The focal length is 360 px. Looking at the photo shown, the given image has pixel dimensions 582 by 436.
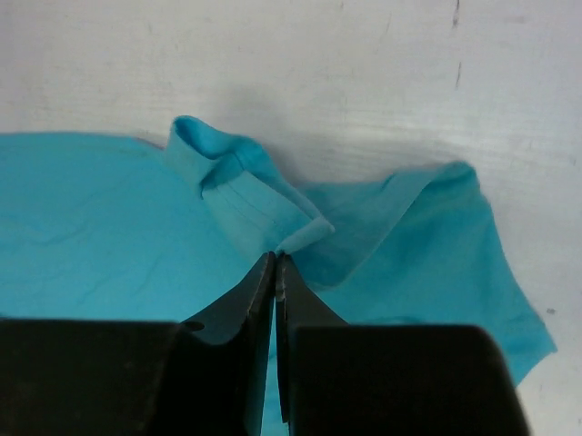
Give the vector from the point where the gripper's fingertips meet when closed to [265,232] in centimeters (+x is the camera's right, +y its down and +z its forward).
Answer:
(-0.6, -1.2, 2.4)

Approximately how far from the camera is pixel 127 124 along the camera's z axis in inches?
11.30

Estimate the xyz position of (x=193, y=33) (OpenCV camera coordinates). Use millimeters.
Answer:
(-72, -140, 259)

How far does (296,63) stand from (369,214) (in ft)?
0.38

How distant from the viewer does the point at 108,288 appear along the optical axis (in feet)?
1.04

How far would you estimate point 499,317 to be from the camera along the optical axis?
22.2cm

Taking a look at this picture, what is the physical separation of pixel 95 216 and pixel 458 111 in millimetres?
294

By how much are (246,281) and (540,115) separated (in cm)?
20.1

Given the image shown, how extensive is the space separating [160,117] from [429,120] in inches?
7.79

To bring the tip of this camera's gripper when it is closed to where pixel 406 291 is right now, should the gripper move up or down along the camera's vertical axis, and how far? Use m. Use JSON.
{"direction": "down", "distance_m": 0.028}

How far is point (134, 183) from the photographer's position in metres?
0.29

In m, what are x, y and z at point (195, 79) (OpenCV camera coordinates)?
(-0.071, -0.107, 0.264)

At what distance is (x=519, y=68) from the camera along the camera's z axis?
20.4cm

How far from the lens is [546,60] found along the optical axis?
19.9 centimetres

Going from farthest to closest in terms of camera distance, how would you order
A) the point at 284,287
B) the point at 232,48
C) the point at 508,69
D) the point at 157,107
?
1. the point at 157,107
2. the point at 232,48
3. the point at 508,69
4. the point at 284,287

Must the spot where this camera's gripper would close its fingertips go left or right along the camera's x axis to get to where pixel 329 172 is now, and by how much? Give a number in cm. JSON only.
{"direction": "right", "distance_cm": 3.3}

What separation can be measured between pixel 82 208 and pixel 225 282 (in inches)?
5.74

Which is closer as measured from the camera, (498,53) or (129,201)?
(498,53)

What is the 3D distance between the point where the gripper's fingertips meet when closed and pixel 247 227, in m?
0.04

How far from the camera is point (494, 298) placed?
0.22 meters

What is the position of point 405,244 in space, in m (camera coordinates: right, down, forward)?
(0.073, 0.014, 0.229)

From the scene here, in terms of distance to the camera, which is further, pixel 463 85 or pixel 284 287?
pixel 463 85

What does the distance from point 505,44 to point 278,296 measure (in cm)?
20.6

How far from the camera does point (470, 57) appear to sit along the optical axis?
0.690ft

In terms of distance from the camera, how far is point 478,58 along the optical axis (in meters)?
0.21

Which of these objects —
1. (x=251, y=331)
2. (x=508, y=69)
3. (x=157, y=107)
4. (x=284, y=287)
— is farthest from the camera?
(x=157, y=107)
